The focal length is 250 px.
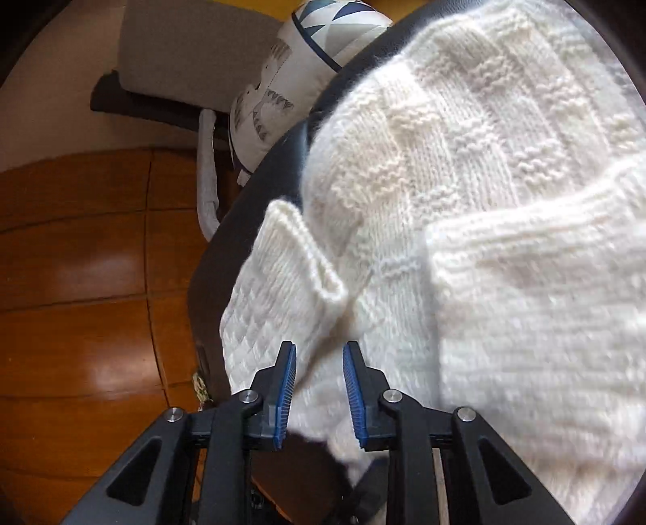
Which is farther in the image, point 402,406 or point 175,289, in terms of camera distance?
point 175,289

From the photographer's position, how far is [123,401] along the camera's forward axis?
0.67m

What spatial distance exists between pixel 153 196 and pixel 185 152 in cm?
33.5

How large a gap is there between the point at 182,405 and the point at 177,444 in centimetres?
103.1

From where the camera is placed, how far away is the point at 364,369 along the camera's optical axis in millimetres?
91

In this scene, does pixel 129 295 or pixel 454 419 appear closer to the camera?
pixel 454 419

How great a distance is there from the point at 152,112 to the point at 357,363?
93.9 centimetres

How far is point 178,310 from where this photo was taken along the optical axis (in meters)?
0.91

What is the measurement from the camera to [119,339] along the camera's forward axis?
2.400 ft

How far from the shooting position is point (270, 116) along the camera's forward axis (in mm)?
347

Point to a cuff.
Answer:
(303, 259)

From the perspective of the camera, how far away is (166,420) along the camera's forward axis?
5.7cm

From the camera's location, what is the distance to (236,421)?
0.06 metres

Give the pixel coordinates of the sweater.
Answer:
[485,202]

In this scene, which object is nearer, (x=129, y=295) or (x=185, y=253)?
(x=129, y=295)

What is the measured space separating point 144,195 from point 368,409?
1257 millimetres

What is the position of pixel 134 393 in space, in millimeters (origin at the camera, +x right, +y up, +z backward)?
(-725, -445, -711)

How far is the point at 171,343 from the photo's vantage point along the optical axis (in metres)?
0.86

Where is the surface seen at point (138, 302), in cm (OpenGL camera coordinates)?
(-72.6, -8.5, -81.5)
